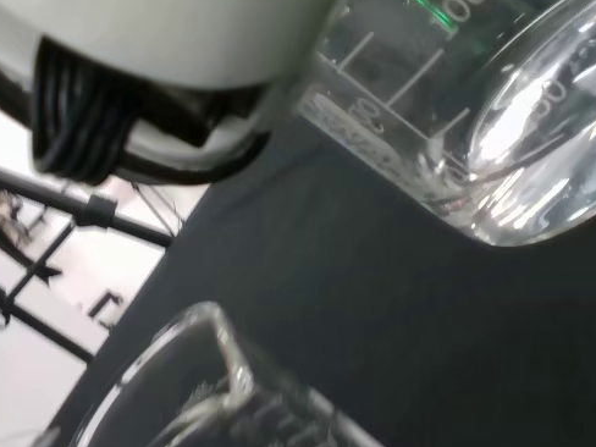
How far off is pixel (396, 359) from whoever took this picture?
about 31.6 centimeters
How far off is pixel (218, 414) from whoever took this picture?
about 18.0 centimeters
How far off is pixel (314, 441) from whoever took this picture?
about 21.2 centimeters
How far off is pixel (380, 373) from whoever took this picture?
about 31.6 centimeters
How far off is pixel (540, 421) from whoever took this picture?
about 23.3 centimeters
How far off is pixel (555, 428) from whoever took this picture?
about 22.7 centimeters
